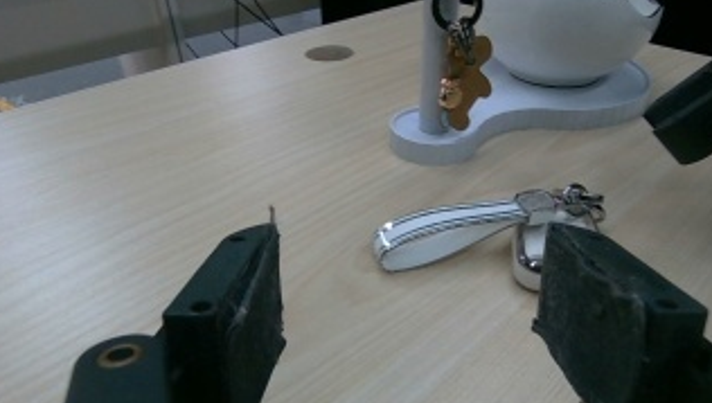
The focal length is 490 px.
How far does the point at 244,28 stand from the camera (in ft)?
5.496

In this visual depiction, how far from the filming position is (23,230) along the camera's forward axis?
268 mm

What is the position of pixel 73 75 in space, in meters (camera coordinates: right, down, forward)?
(-0.798, -0.356, 1.423)

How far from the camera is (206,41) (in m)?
1.642

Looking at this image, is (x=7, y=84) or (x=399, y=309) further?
(x=7, y=84)

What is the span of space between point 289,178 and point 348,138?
0.207 feet

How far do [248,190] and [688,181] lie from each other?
0.266m

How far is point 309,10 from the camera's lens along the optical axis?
1.774 meters

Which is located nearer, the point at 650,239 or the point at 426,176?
the point at 650,239

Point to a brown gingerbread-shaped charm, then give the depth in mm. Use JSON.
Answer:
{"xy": [456, 73], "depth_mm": 286}

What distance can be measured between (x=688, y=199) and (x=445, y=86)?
0.156 m

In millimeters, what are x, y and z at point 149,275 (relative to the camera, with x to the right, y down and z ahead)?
(-98, 36, 236)

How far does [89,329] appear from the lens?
0.687ft

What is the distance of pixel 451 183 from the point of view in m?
0.295

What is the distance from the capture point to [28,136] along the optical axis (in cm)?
36.5

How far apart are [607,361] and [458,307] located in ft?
0.449

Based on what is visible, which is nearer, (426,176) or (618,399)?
(618,399)

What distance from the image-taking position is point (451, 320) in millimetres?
207
